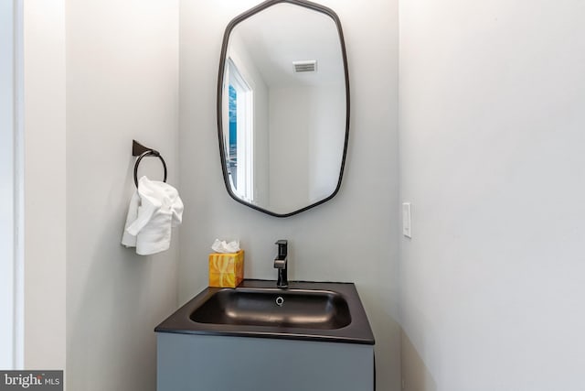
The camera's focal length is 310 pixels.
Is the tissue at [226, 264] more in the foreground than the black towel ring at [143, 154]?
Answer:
No
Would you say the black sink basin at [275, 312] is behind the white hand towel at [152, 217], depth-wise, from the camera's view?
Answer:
Yes
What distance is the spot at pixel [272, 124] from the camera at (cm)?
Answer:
It's 117.2 cm away.
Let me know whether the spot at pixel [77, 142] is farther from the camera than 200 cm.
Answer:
No
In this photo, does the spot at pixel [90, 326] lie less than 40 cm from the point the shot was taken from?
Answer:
No
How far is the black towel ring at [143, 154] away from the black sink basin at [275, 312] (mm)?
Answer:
Best guess: 675 mm.
